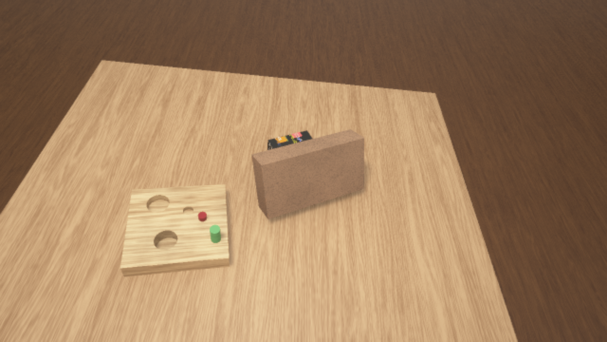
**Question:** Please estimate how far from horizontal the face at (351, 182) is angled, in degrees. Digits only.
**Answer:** 68

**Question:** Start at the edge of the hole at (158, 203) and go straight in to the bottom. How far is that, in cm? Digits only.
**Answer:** 1

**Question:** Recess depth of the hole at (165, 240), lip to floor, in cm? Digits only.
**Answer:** 2

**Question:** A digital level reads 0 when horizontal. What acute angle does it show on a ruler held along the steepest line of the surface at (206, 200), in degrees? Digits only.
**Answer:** 0

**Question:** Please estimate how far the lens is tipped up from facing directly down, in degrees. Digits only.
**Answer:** 43

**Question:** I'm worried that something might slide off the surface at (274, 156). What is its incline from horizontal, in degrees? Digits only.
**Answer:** 21

